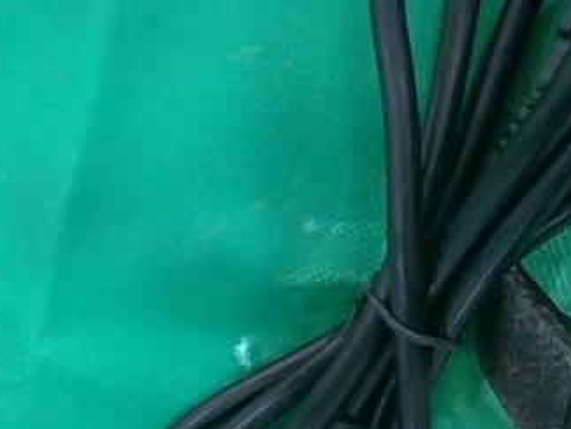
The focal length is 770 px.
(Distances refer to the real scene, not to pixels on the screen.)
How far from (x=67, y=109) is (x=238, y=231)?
48mm

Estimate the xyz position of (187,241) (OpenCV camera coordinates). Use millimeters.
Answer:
(-22, 6, 169)

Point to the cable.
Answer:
[422,310]

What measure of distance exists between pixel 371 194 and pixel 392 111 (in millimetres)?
20

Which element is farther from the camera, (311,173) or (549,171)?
(311,173)

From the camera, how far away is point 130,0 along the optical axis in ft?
0.530

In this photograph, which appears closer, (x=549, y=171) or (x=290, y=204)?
(x=549, y=171)

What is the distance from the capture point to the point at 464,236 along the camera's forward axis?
0.138 metres

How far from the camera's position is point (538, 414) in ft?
0.442

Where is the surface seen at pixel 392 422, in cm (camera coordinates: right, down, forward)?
(2.1, 4.3, 15.9)

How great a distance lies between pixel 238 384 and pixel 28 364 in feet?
0.191

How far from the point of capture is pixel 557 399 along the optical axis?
0.129 metres

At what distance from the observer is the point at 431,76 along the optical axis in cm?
15.0

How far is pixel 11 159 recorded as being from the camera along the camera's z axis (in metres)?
0.177

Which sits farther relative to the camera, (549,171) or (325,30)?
(325,30)

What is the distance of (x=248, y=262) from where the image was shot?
166 mm

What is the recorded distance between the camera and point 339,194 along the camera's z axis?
158 millimetres

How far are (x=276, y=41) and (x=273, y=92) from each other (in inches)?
0.40
